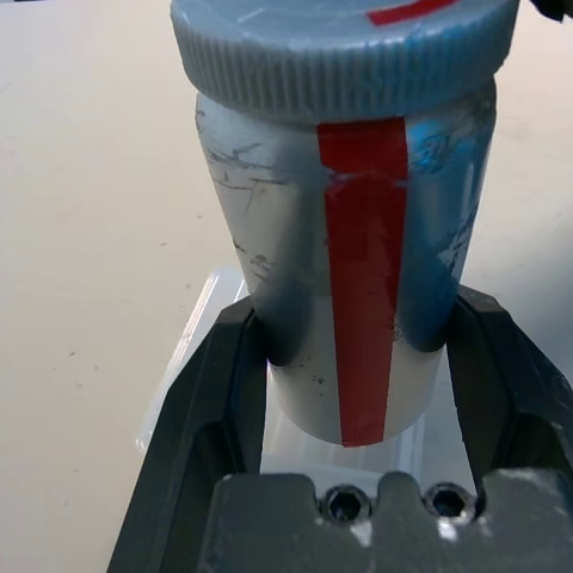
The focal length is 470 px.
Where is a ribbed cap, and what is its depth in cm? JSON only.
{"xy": [294, 60], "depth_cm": 5.9}
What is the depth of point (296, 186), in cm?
7.1
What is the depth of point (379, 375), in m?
0.106
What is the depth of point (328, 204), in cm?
7.2
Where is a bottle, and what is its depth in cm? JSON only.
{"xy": [345, 114], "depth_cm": 6.3}
